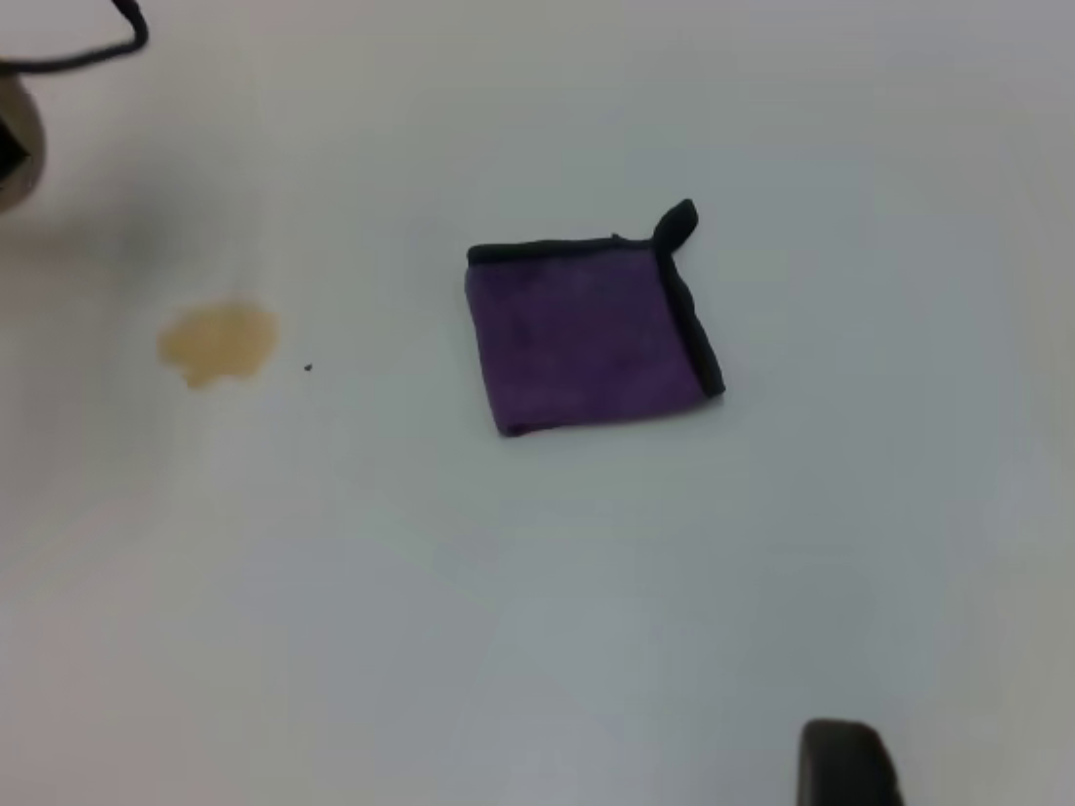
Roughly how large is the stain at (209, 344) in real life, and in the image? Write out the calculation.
Actual size: about 5.8 cm
Opposite edges: (160, 357), (277, 328)
Size in the image = sqrt((277 - 160)^2 + (357 - 328)^2) = 121 px
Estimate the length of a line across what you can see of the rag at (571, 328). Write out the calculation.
Actual size: about 11.0 cm
Opposite edges: (478, 348), (692, 304)
Size in the image = sqrt((692 - 478)^2 + (348 - 304)^2) = 218 px
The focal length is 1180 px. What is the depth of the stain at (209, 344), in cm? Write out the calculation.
Depth = focal length * actual size / size in the image = 1180 * 5.8 / 121 = 56.6 cm
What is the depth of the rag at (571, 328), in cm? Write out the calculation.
Depth = focal length * actual size / size in the image = 1180 * 11.0 / 218 = 59.5 cm
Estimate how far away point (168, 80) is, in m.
0.693
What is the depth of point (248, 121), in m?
0.676
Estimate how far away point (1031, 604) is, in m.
0.521
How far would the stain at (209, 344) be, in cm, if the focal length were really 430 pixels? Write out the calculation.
Depth = focal length * actual size / size in the image = 430 * 5.8 / 121 = 20.6 cm
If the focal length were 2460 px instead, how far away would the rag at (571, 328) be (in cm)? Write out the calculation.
Depth = focal length * actual size / size in the image = 2460 * 11.0 / 218 = 124.1 cm
